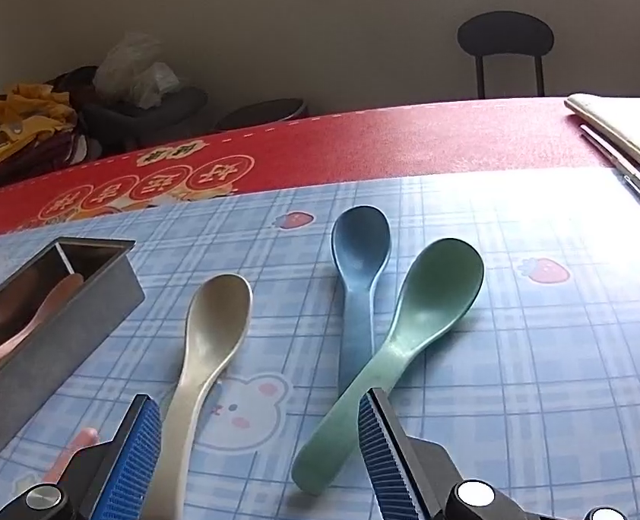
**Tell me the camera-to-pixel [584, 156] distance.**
Close to 356 mm.

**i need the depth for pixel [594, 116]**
I'd say 387 mm.

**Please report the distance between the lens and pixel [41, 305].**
Looks like 289 mm.

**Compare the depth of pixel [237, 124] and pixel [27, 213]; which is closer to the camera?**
It's pixel [27, 213].

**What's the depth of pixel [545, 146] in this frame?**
Its depth is about 383 mm.

